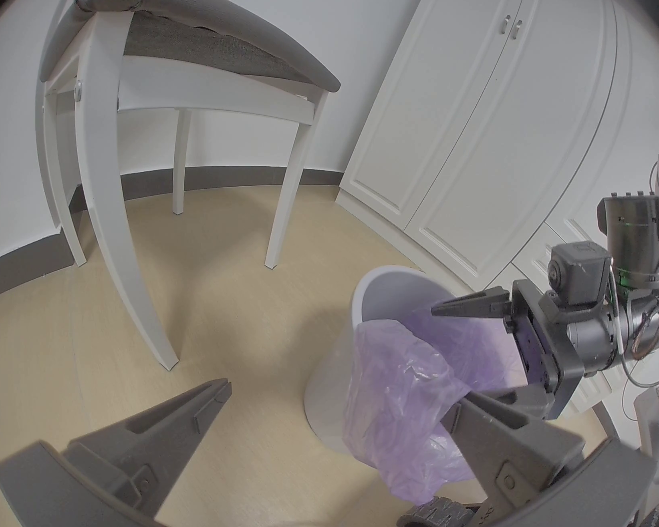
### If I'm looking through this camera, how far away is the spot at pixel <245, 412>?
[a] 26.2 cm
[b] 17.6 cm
[a]

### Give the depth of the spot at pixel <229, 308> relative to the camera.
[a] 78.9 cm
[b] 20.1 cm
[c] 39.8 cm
[c]

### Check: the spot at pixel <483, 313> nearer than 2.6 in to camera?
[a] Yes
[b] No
[b]

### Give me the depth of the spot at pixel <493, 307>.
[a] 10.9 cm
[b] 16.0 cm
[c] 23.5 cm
[b]

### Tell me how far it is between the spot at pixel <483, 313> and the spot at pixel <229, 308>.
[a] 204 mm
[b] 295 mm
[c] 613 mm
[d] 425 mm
[d]

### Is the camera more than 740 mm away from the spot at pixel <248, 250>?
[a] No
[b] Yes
[a]

